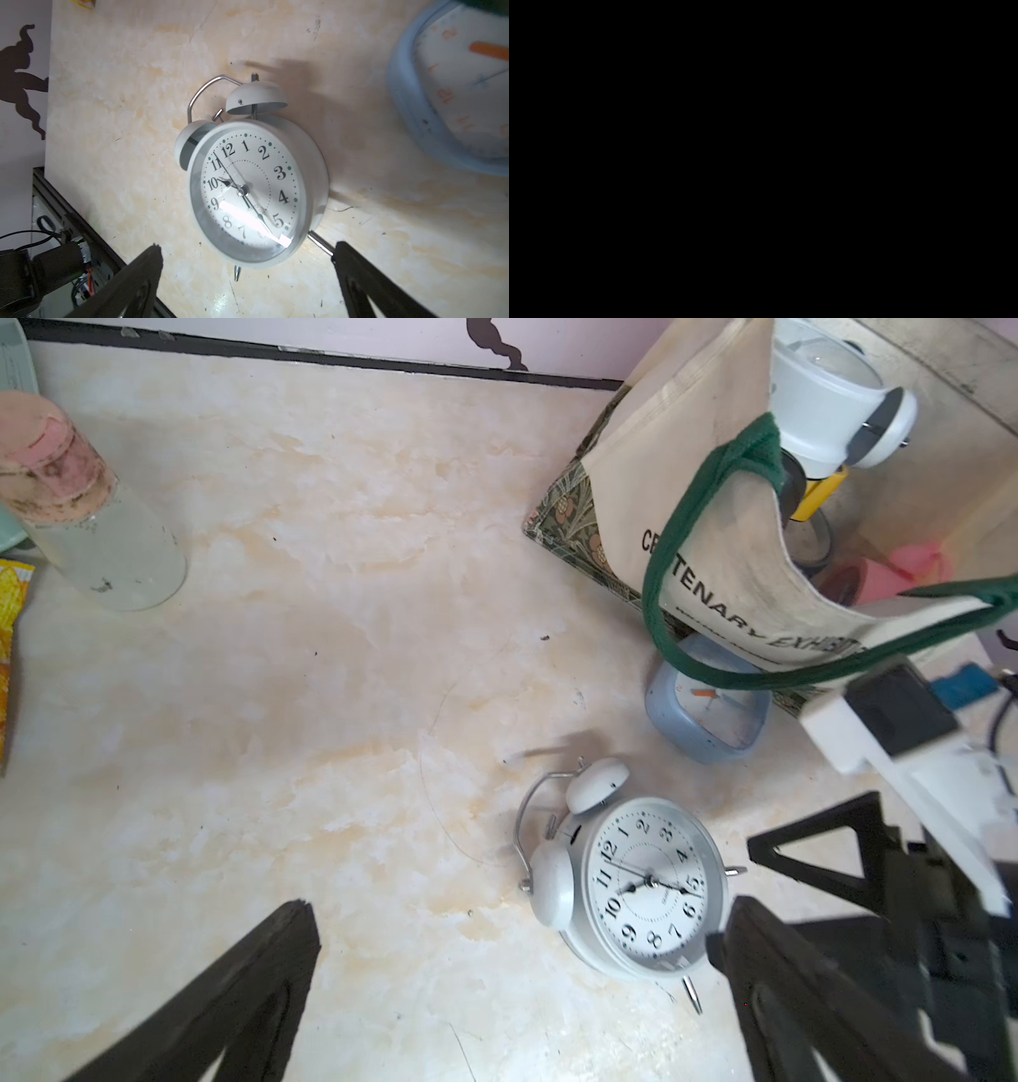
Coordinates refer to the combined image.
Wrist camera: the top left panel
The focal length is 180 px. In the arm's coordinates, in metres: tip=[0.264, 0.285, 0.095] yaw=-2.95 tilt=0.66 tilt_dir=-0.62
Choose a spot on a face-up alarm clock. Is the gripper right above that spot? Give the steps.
Face-up alarm clock: at (247, 190)
Where the gripper would land: (272, 229)
Error right in the picture ≈ -0.020 m
Error up in the picture ≈ 0.024 m
Picture right, in the arm's axes = (cos(yaw), sin(yaw)) = (cos(-2.95), sin(-2.95)) = (-0.982, -0.190)
Picture up, in the arm's axes = (-sin(yaw), cos(yaw)) = (0.190, -0.982)
Move = error right × picture right + error up × picture up = -0.020 × (-0.982, -0.190) + 0.024 × (0.190, -0.982) = (0.024, -0.020) m
New position = tip + move = (0.264, 0.285) + (0.024, -0.020) = (0.288, 0.265) m
Distance to move = √(0.024² + (-0.020)²) = 0.031 m
Lined up (within 0.02 m)? 0.031 ≥ 0.02, so no
